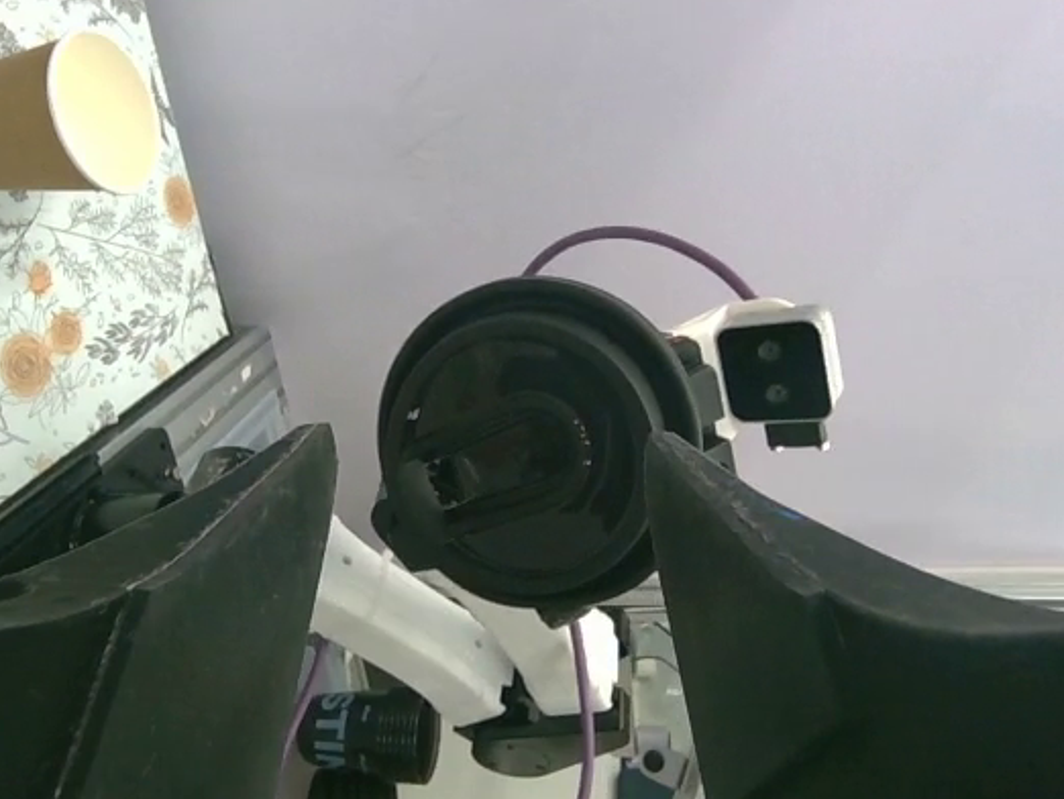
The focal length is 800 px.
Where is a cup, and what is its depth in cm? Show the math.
Pixel: (58, 115)
Endpoints: (43, 45), (43, 190)
Span in pixels = 190 - 45 = 145 px
Physical span ≈ 7.7 cm
Distance = focal length * physical span / span in pixels = 800 * 7.7 / 145 = 42.5 cm
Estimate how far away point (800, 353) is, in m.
0.307
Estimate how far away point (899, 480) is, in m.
0.716
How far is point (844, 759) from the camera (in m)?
0.064
